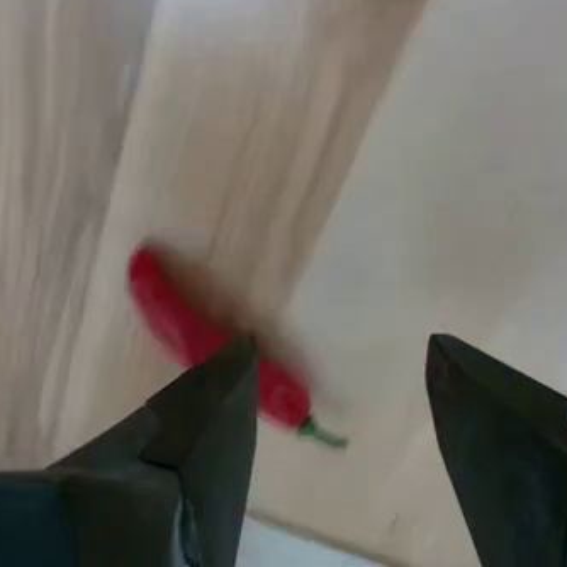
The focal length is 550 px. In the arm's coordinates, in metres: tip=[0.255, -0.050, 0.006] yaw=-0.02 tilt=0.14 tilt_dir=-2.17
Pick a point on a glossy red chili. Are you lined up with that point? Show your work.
Glossy red chili: at (197, 338)
Spot straight below the gripper: (342, 315)
Error right in the image ≈ -0.032 m
Error up in the image ≈ -0.002 m
Image right, in the arm's axes = (cos(yaw), sin(yaw)) = (cos(-0.02), sin(-0.02)) = (1.000, -0.020)
Image up, in the arm's axes = (-sin(yaw), cos(yaw)) = (0.020, 1.000)
Move = error right * image right + error up * image up = -0.032 * (1.000, -0.020) + (-0.002) * (0.020, 1.000) = (-0.032, -0.001) m
Target = tip + move = (0.255, -0.050) + (-0.032, -0.001) = (0.223, -0.051) m
Distance to move = sqrt((-0.032)^2 + (-0.001)^2) = 0.032 m
Lined up (within 0.02 m)? 0.032 >= 0.02, so no
